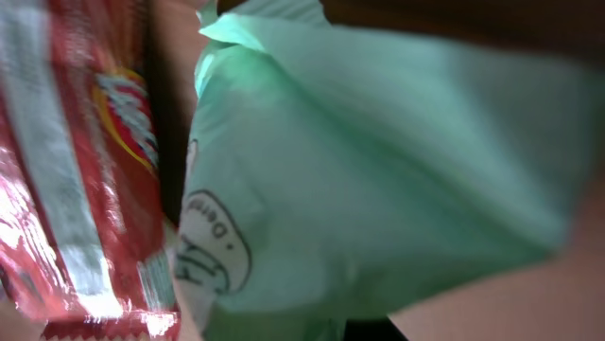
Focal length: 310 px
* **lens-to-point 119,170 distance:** 11.0 centimeters
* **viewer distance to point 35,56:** 10.0 centimeters
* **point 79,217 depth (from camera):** 10.8 centimeters
